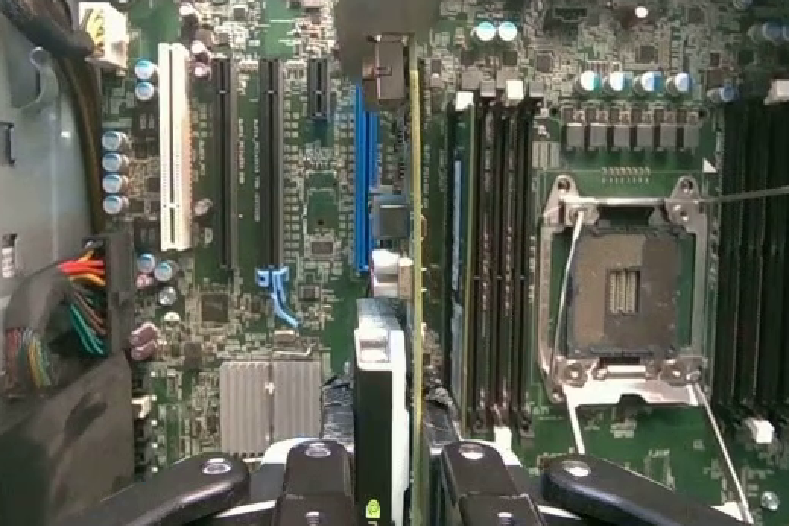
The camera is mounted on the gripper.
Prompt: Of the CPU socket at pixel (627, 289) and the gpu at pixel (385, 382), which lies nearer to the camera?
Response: The gpu.

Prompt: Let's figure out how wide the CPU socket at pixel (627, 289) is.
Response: 7.8 centimeters.

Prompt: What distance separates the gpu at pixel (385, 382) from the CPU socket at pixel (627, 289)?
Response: 18.8 centimeters.

